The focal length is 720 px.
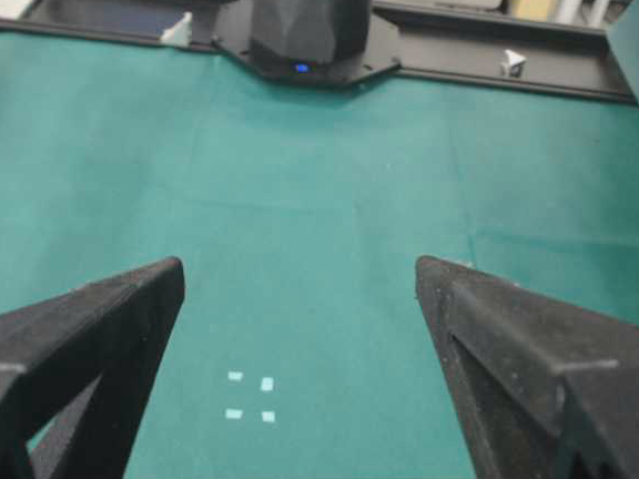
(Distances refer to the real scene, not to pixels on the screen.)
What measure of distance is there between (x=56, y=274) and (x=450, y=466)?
0.26m

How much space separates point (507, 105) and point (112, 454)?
624mm

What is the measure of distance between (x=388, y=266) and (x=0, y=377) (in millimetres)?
433

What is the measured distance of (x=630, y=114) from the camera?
2.358 ft

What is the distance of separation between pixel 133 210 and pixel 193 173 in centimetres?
6.3

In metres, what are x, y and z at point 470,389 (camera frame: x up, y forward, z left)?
(-0.026, 0.127, -0.027)

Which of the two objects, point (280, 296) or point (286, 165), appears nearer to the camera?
point (280, 296)

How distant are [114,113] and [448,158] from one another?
28.0 cm

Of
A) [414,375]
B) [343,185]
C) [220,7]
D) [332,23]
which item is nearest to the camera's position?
[414,375]

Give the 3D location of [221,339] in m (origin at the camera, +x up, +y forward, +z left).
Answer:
(-0.060, 0.433, 0.059)

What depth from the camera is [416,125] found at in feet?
2.11

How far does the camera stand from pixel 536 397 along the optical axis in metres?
0.10

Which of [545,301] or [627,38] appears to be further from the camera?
[627,38]

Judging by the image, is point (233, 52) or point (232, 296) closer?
point (232, 296)

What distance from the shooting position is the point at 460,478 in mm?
390

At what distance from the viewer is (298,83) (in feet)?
2.13

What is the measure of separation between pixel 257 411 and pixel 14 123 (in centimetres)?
31.5

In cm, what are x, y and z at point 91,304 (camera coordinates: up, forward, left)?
(-1.0, 11.5, 3.7)

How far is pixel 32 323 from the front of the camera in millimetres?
105

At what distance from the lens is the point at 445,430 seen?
0.41 meters

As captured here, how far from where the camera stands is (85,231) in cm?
48.1

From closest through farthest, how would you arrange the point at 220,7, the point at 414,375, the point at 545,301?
the point at 545,301 → the point at 414,375 → the point at 220,7

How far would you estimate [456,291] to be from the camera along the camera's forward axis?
5.04 inches
